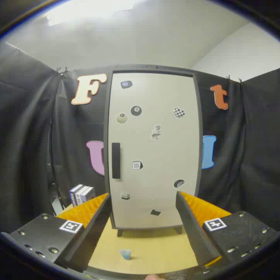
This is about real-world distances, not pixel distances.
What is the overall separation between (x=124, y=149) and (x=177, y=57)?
7.835 ft

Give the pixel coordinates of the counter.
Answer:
(161,249)

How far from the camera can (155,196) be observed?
1.431 feet

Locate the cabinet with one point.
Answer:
(153, 150)

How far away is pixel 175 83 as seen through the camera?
0.442 metres

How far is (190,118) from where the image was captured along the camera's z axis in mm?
434

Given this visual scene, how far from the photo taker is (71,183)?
83.9cm

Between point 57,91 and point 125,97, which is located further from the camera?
point 57,91

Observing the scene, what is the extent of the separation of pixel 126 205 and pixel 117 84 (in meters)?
0.543

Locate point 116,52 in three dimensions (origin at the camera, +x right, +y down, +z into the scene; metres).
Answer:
(-0.432, -1.732, 1.672)

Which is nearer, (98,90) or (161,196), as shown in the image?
(161,196)

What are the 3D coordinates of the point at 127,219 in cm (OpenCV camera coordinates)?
(-6.1, 39.2, 44.5)

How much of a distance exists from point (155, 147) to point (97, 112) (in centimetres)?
60.2

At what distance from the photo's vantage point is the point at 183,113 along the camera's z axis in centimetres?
43.5

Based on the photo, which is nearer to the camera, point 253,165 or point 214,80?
point 253,165

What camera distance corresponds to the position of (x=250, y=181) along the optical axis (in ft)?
2.346

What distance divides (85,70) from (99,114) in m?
0.485

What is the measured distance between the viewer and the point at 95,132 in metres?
0.852

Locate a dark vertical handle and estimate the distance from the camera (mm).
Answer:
[116,160], 418 mm

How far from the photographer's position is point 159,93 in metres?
0.438
